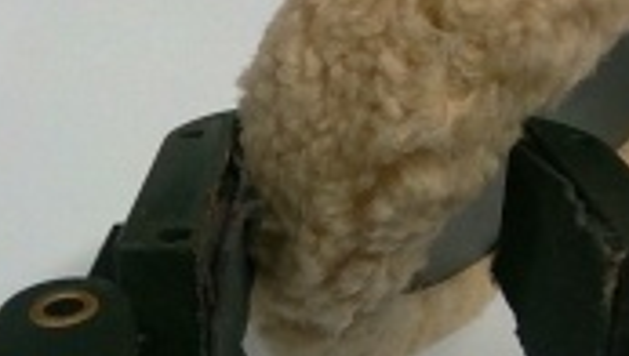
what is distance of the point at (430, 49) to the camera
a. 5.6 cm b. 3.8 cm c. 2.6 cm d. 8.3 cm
d.

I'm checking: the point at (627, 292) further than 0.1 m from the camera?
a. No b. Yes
a.

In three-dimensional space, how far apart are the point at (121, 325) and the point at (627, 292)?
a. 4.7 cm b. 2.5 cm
a.

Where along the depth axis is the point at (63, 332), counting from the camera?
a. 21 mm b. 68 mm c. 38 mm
b.

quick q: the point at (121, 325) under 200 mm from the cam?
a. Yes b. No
a.

